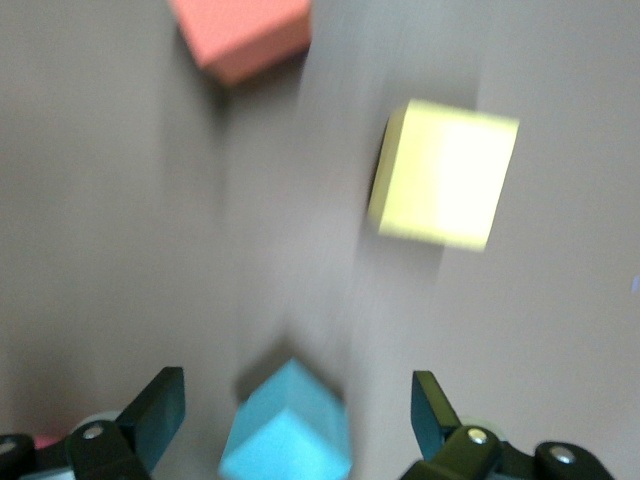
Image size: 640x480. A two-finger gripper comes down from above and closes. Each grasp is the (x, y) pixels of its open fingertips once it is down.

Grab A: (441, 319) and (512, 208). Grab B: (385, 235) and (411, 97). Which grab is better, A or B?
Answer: B

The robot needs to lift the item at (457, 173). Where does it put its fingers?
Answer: [[428, 243], [465, 106]]

